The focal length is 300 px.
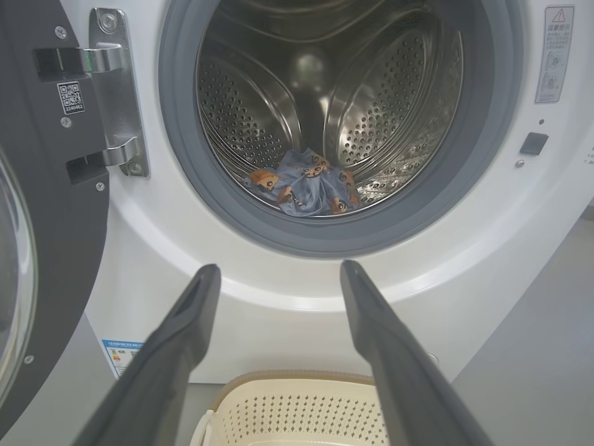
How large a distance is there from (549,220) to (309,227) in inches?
10.41

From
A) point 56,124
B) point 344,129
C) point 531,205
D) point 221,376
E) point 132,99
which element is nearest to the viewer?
point 56,124

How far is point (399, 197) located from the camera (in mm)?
384

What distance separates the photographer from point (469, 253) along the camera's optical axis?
14.38 inches

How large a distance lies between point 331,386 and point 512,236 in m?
0.29

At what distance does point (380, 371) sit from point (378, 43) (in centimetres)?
58.2

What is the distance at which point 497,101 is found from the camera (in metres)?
0.27

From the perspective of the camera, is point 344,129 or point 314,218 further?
point 344,129

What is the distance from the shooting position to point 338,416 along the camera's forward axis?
44.8 cm

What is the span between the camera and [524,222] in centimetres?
33.2

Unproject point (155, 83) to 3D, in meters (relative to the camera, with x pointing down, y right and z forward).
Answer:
(-0.115, -0.116, 0.241)

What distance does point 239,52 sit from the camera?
0.51 meters

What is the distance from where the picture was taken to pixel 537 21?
234mm

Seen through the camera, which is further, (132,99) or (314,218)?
(314,218)

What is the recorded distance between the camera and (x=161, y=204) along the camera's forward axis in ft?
1.01

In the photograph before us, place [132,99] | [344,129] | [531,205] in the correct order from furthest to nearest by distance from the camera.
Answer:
1. [344,129]
2. [531,205]
3. [132,99]

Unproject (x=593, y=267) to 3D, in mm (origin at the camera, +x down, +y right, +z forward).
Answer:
(140, 934, 950)

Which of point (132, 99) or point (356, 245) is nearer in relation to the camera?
point (132, 99)

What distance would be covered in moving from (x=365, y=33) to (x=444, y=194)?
35.1 cm

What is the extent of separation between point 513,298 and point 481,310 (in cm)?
4.3

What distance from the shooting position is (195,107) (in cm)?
26.1

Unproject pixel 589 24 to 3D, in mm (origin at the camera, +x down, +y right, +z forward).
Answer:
(-160, 237, 232)

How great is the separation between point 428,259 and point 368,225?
0.281 ft
